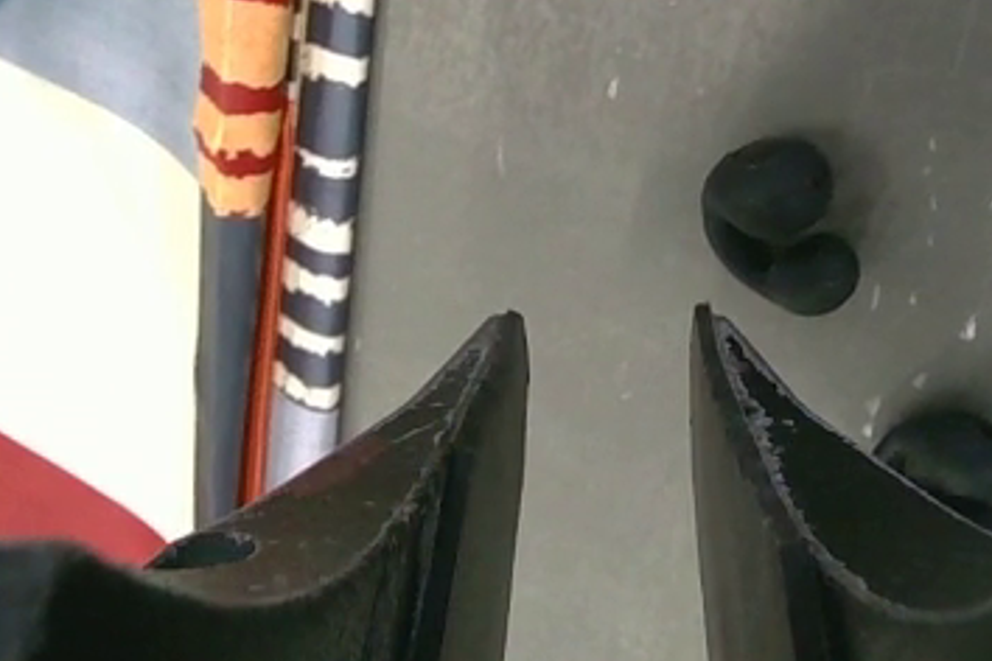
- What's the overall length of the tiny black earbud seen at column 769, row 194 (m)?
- The longest side of the tiny black earbud seen at column 769, row 194 is approximately 0.026 m.
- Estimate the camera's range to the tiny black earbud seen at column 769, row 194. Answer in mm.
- Looking through the camera, the tiny black earbud seen at column 769, row 194 is about 150 mm away.
